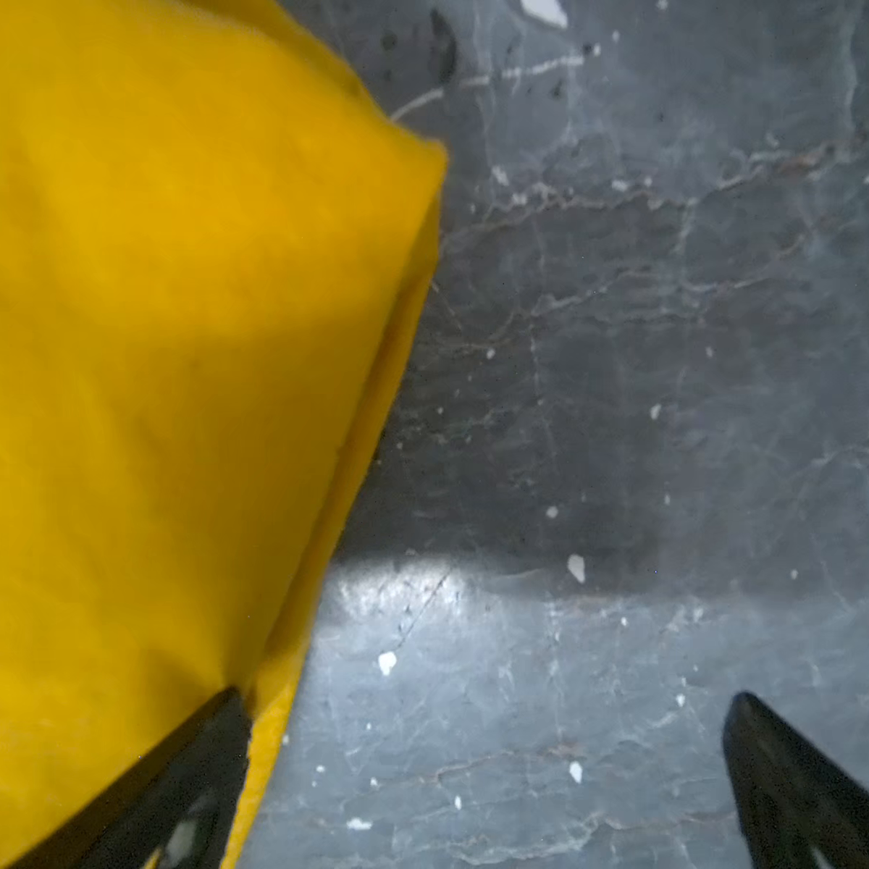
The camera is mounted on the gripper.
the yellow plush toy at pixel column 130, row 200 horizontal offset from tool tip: Left by 6.0 centimeters
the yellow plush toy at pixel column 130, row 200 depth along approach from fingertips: 2.3 centimeters
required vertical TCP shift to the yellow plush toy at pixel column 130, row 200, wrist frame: Up by 8.4 centimeters
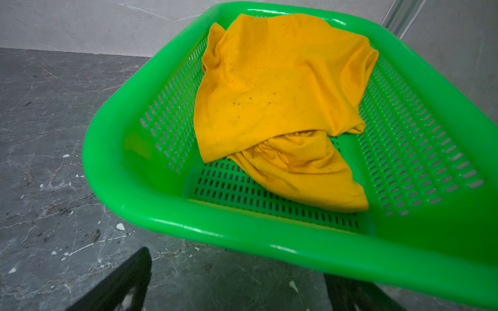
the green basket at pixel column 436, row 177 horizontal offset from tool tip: Right by 14.0 centimeters
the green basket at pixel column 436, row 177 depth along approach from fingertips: 4.4 centimeters
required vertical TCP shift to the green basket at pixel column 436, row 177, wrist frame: Up by 1.8 centimeters
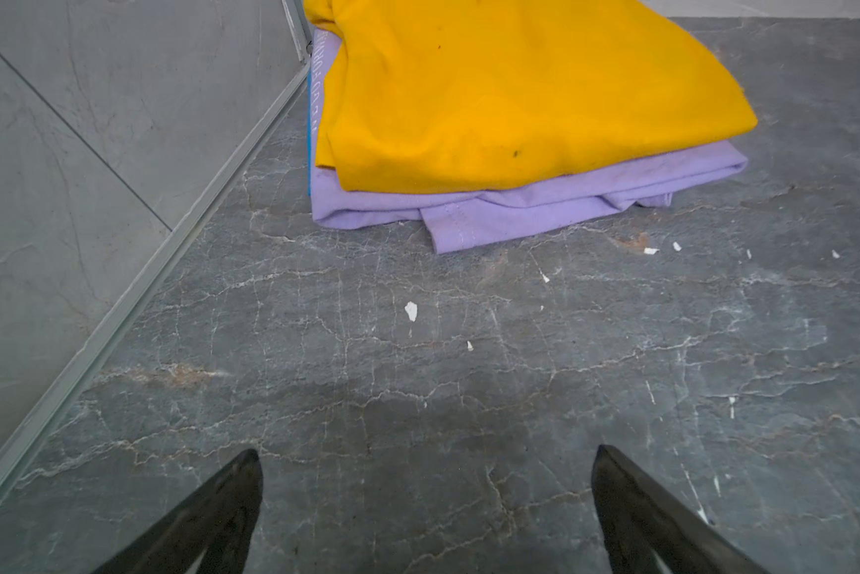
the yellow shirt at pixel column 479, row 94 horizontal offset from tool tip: Right by 2.4 centimeters
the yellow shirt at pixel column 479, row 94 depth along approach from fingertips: 11.5 centimeters
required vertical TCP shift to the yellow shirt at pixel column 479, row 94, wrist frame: Up by 9.2 centimeters
